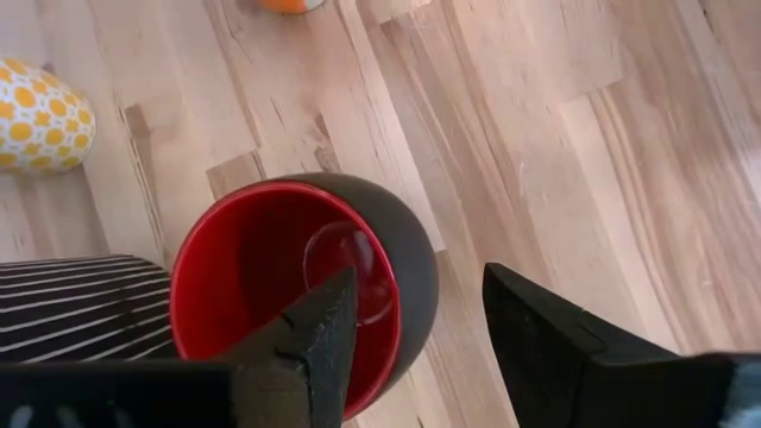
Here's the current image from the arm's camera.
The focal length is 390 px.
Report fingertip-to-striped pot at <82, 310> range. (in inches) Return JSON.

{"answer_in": 7.2}

